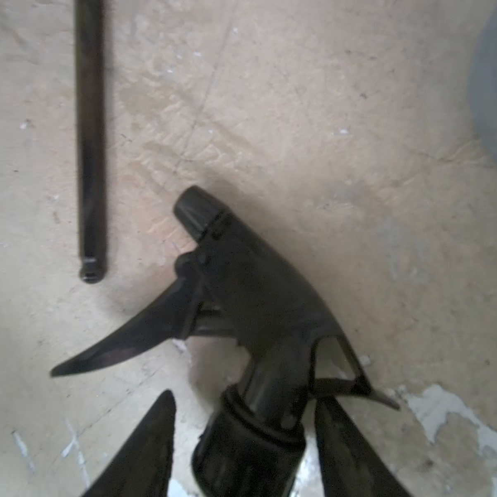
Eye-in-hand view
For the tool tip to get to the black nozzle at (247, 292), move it 0.1 centimeters to the right, 3.7 centimeters up and 1.0 centimeters forward.
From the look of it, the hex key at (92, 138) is 10.7 centimeters from the camera.
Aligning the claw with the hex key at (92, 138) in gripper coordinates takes 5.9 centimeters to the left and 7.5 centimeters up.
